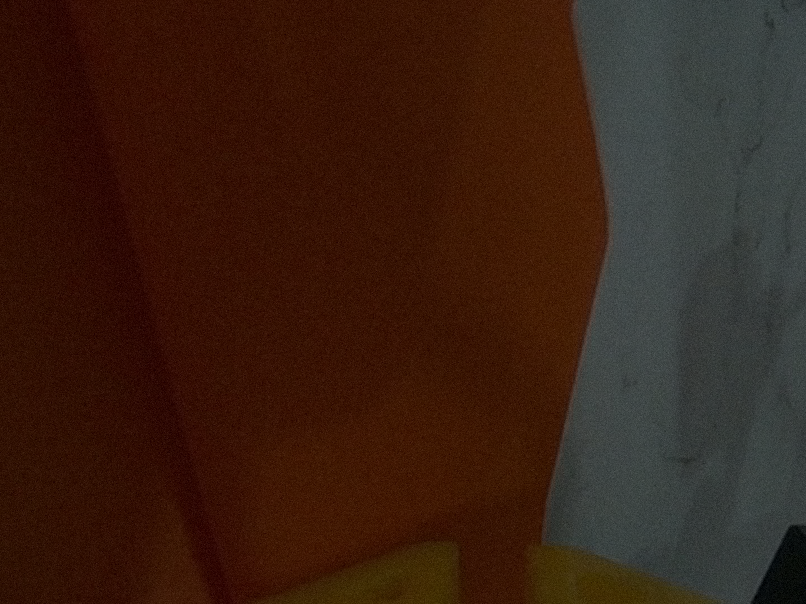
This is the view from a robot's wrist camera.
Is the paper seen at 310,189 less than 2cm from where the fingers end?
no
